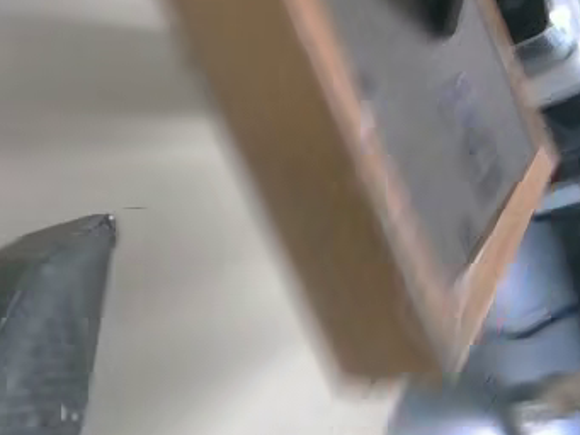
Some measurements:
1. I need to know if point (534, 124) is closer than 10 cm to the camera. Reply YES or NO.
NO
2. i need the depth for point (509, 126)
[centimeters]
Close to 20.2 cm.
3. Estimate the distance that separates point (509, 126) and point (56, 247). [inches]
Close to 6.2 in.
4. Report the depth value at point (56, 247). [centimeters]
The depth is 7.9 cm.
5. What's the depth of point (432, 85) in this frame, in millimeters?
About 156 mm.
